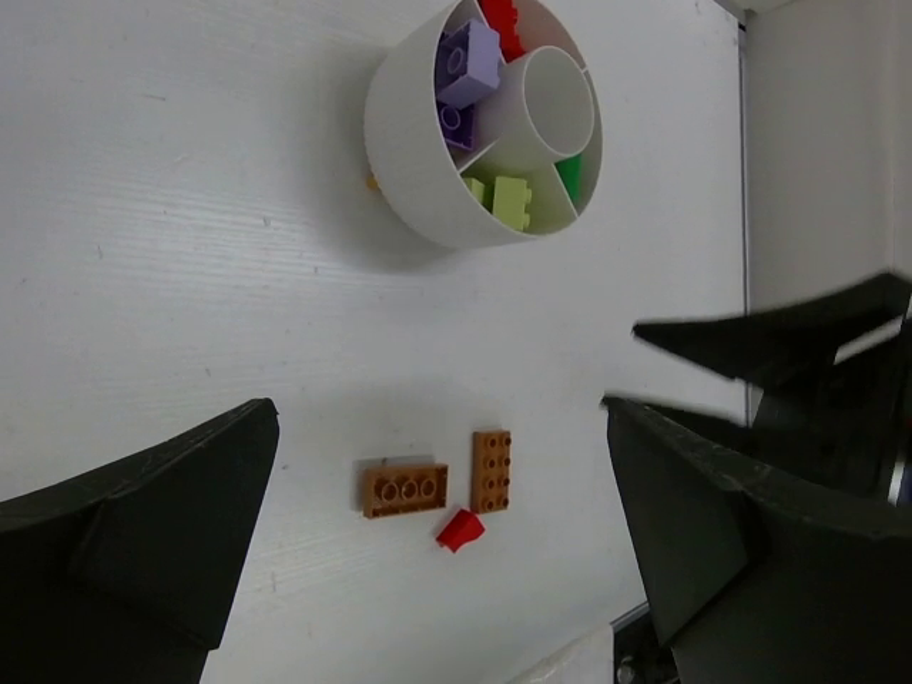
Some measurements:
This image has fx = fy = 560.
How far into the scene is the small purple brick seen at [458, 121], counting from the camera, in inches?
12.4 inches
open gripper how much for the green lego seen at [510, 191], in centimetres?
2.2 centimetres
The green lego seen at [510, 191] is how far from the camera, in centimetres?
34.2 centimetres
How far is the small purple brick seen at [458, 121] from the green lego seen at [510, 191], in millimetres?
53 millimetres
